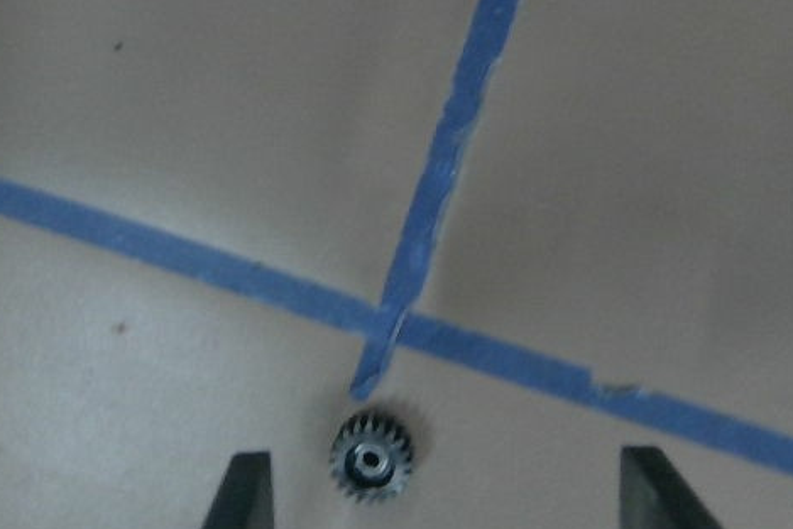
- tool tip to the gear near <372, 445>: 6.1 cm.
